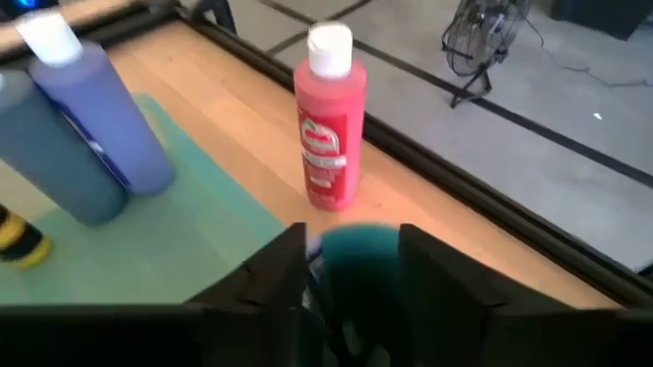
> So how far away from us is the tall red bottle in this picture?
0.224 metres
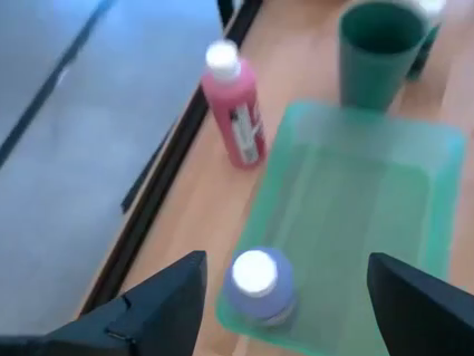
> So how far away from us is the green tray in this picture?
0.408 metres
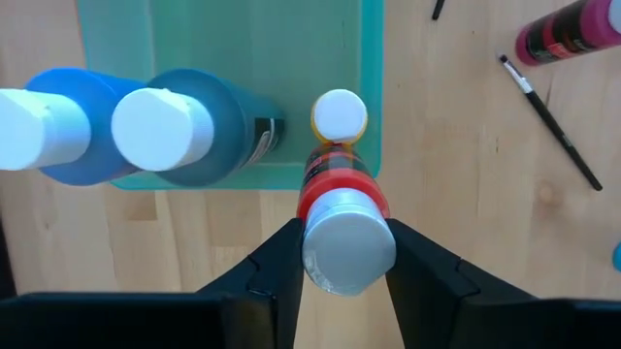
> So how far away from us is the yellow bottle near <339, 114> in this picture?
0.162 metres
